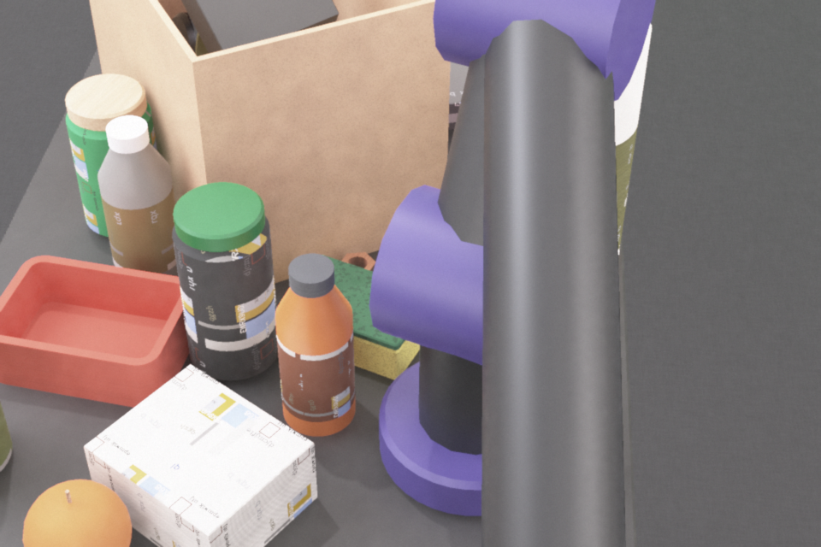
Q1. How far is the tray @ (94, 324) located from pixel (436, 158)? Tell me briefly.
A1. They're about 11.7 inches apart.

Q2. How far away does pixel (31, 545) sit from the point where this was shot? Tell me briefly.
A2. Roughly 32.1 inches.

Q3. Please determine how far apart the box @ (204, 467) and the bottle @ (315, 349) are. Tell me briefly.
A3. roughly 4.2 inches

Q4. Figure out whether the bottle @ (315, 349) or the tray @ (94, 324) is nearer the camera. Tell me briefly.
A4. I'd say the bottle.

